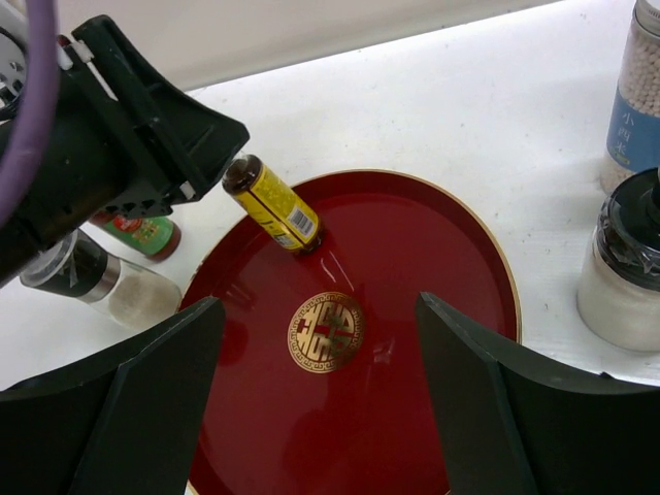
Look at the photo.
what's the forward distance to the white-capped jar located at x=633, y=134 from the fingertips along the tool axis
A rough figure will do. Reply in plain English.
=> 128 mm in the pointing direction.
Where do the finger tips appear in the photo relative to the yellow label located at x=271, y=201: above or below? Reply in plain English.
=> The finger tips appear below the yellow label located at x=271, y=201 in the photo.
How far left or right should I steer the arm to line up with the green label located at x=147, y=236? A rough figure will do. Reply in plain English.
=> That's 196 mm left.
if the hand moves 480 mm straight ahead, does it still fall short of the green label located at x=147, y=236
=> No.
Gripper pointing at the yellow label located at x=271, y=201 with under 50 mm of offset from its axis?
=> No.
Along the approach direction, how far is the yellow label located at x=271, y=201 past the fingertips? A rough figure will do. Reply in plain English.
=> 159 mm.
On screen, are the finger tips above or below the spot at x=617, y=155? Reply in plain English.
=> In the frame, the finger tips are below the spot at x=617, y=155.
